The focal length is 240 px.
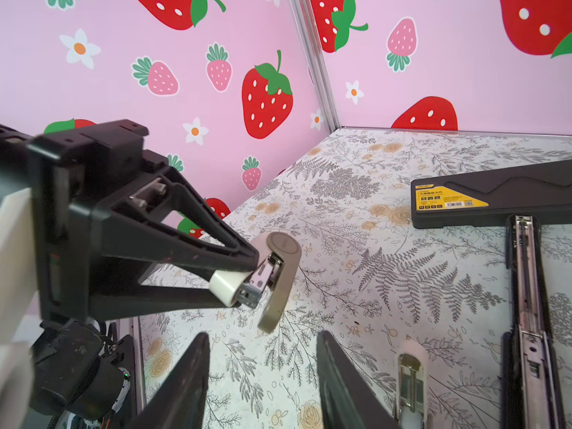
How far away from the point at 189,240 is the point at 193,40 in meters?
0.600

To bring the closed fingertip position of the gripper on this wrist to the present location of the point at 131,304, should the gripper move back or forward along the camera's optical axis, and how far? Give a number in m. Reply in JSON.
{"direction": "forward", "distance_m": 0.023}

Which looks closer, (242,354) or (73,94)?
(242,354)

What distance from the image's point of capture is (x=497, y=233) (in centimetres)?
33.6

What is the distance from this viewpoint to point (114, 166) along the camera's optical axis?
0.107 metres

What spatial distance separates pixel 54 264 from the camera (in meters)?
0.101

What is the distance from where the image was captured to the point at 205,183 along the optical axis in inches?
25.44

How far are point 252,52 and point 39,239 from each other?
66.6cm

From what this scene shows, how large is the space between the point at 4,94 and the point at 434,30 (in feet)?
2.677

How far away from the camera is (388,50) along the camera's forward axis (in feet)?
1.866

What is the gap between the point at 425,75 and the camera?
543 mm

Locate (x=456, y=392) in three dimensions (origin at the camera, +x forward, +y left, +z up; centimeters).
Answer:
(23.9, -15.3, -15.2)

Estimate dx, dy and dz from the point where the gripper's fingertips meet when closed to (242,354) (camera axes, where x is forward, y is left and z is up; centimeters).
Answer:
(24.1, 5.2, -13.5)

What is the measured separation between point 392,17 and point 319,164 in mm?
325

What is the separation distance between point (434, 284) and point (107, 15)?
71.3 centimetres

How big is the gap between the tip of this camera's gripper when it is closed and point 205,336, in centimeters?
2.2

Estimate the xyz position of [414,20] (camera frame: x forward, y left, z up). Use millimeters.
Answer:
(498, -253, 363)

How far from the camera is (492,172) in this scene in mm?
380

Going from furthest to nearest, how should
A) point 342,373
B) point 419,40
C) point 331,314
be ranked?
point 419,40, point 331,314, point 342,373

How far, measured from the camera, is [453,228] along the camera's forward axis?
1.195 feet

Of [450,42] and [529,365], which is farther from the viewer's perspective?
[450,42]

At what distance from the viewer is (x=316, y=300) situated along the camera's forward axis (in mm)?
356

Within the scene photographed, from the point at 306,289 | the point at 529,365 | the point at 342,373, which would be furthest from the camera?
the point at 306,289

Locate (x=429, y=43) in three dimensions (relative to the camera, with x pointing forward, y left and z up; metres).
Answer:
(0.504, -0.284, 0.321)

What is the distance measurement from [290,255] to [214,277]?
0.168 feet

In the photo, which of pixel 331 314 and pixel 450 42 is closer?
pixel 331 314

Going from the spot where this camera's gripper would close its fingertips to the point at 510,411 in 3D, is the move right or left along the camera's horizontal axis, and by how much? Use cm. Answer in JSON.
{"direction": "right", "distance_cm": 18.6}
